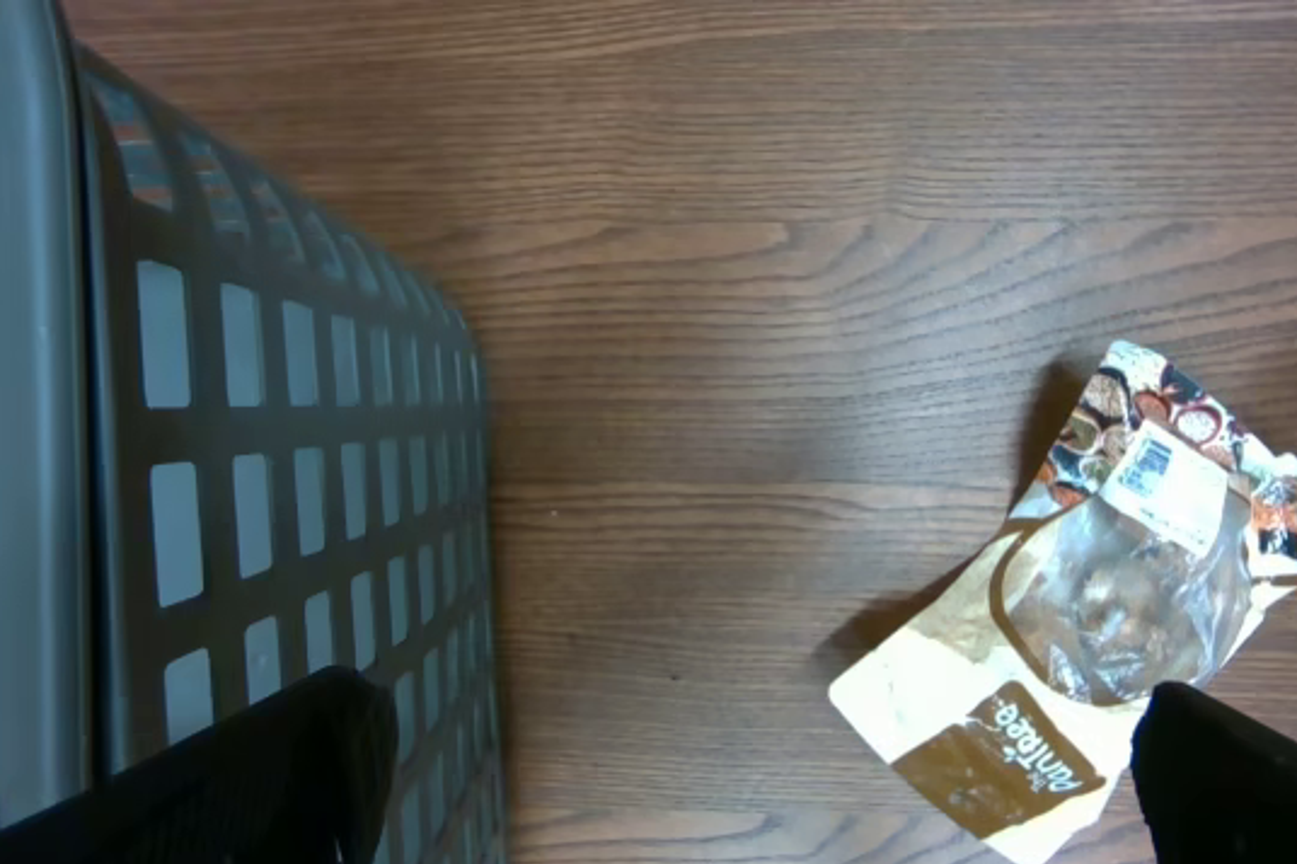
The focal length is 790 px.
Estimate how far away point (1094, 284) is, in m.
0.365
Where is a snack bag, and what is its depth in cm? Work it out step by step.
Pixel: (1116, 594)
Edge pixels: (942, 808), (1250, 434)
Apparent size = √((1250 - 942)² + (808 - 434)²) = 484 px
True size ≈ 20.8 cm
Distance = focal length × true size / apparent size = 790 × 20.8 / 484 = 34.0 cm
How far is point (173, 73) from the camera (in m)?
0.380
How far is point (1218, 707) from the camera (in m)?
0.083
